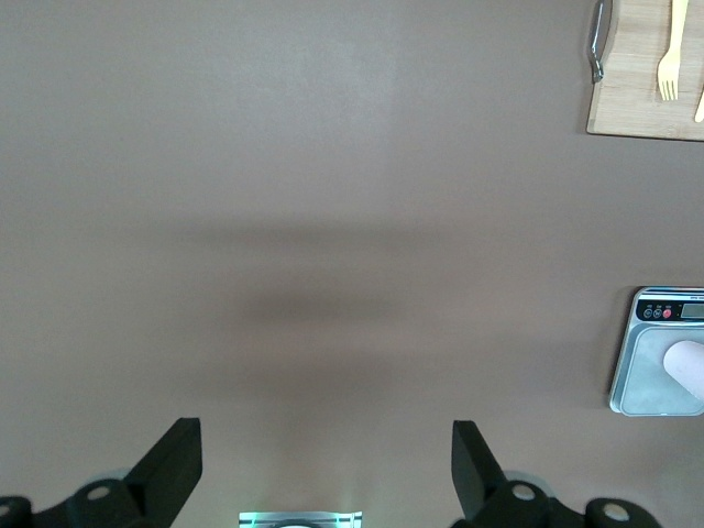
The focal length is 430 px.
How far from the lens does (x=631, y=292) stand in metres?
0.611

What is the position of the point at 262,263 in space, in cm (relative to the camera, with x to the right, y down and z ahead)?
(-12.1, -0.7, 55.3)

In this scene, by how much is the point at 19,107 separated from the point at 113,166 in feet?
0.373

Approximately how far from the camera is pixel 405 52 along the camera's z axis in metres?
0.498

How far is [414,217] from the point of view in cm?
55.3

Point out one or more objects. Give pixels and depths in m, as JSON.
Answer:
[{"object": "cup", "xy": [686, 367], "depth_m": 0.562}]

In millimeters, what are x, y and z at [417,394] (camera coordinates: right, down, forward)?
(91, 185, 627)

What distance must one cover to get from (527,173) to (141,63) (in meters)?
0.482

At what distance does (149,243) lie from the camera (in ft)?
1.751

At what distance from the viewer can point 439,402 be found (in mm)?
633

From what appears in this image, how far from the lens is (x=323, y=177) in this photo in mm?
530

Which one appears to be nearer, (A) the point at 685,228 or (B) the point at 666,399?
(A) the point at 685,228

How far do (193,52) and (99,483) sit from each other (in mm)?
493

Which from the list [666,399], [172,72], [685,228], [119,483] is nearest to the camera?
[119,483]

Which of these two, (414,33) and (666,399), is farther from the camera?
(666,399)

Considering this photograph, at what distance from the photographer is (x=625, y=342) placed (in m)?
0.614

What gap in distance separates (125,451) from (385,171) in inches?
21.35

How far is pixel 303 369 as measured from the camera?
1.967ft
